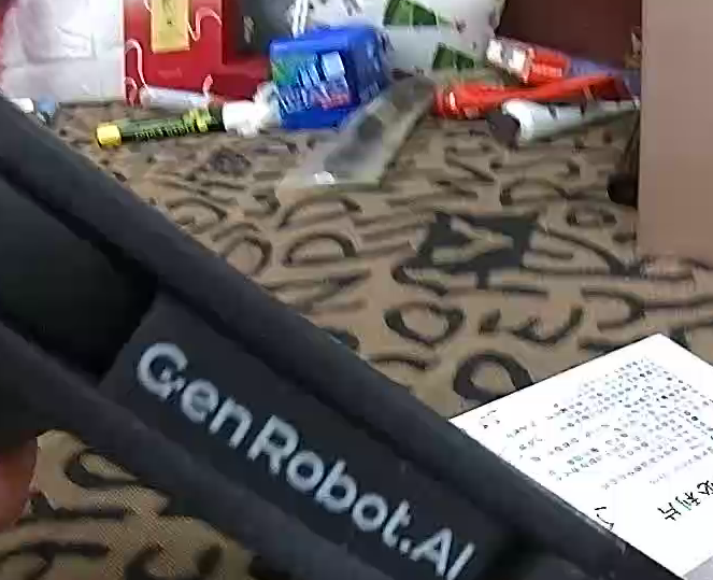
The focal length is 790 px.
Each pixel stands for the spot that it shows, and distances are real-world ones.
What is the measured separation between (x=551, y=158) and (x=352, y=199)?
4.02 inches

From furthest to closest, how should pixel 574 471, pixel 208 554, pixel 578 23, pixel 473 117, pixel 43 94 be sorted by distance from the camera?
1. pixel 43 94
2. pixel 578 23
3. pixel 473 117
4. pixel 208 554
5. pixel 574 471

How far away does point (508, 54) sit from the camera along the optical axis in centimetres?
47.6

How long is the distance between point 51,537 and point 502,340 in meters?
0.151

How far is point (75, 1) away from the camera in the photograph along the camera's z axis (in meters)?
0.693

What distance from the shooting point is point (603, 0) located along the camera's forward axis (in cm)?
50.2

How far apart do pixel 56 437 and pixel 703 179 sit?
0.239m

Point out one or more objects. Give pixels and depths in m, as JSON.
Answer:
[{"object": "white snack bag", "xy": [421, 8], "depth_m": 0.494}, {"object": "blue packet", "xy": [325, 71], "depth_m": 0.471}, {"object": "red box", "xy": [173, 19], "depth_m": 0.604}]

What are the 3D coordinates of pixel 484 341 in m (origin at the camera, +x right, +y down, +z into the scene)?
(0.041, 0.017, 0.257)

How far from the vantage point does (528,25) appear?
53.3cm

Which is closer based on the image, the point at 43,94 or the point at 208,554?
the point at 208,554

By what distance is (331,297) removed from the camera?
0.299 m

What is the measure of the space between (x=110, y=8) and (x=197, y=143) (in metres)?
0.282

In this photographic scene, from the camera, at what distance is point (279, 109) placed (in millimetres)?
492

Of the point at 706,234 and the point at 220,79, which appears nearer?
the point at 706,234

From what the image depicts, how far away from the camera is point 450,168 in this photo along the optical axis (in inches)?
15.52

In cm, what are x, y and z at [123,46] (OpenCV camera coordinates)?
(-19.8, -20.3, 63.0)

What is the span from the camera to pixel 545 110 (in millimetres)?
418
